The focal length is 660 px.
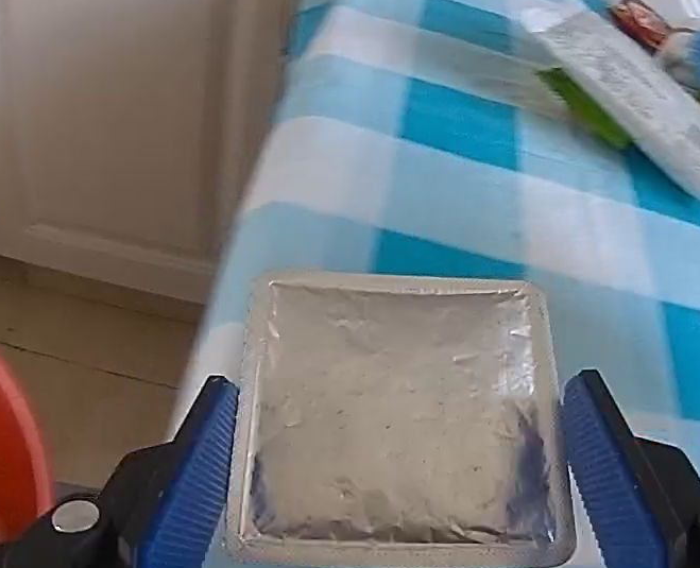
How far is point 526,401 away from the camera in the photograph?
12.6 cm

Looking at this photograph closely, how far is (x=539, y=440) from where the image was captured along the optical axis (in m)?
0.122

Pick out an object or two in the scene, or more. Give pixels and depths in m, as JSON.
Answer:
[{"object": "square silver foil packet", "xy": [398, 415], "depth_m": 0.124}]

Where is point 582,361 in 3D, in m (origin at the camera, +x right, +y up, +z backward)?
(0.078, -0.027, -0.210)

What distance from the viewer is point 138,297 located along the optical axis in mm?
851

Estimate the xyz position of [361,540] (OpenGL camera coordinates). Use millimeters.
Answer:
(1, -47, -113)

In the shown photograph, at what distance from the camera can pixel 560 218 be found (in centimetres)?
25.8

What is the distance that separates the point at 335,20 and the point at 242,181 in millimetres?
328

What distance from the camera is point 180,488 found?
0.091 meters

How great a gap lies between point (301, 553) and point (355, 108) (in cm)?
21.0

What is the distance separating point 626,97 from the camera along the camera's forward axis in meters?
0.275

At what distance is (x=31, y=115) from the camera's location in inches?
23.92

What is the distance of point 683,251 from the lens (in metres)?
0.261

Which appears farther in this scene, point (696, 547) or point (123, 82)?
point (123, 82)

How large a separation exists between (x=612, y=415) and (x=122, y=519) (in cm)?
7.7

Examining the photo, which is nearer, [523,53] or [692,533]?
[692,533]

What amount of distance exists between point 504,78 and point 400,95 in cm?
7.0

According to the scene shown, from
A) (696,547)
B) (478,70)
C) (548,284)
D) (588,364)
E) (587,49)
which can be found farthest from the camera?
(478,70)
